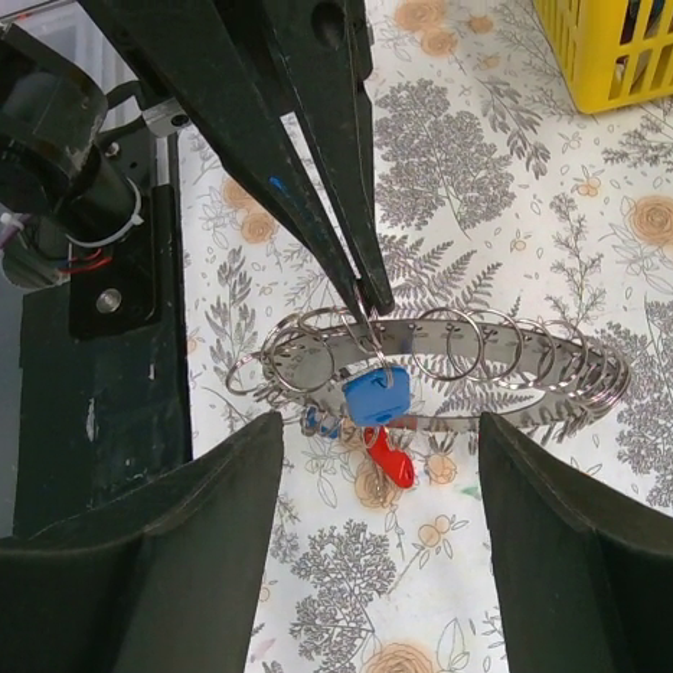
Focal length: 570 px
Query: Does the red key at <394, 461> fail to be nearer the camera than the tiny shiny blue key at <375, 404>?
Result: yes
Query: Would the red key at <394, 461> need a longer hook than the tiny shiny blue key at <375, 404> to pull it in to the camera?
Result: yes
